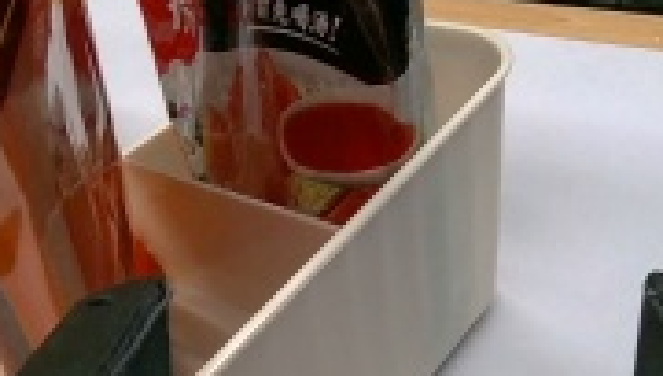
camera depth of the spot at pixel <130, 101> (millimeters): 456
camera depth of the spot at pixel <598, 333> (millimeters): 261
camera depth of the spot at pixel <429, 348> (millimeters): 239
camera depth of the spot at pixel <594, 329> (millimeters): 263
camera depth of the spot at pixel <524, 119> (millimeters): 371
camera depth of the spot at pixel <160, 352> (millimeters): 91
